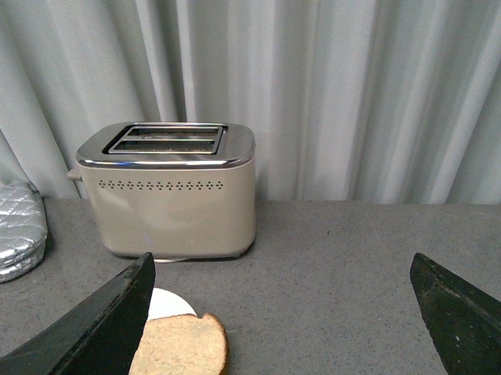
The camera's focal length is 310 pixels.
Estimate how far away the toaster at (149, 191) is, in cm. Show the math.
Real span: about 23.7 cm
Edges: (86, 191), (254, 191)
Apparent span = 254 - 86 = 168 px
Distance = focal length * real span / apparent span = 310 * 23.7 / 168 = 43.7 cm
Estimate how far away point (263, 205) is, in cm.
64.2
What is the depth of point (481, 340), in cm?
7.2
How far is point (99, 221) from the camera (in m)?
0.465
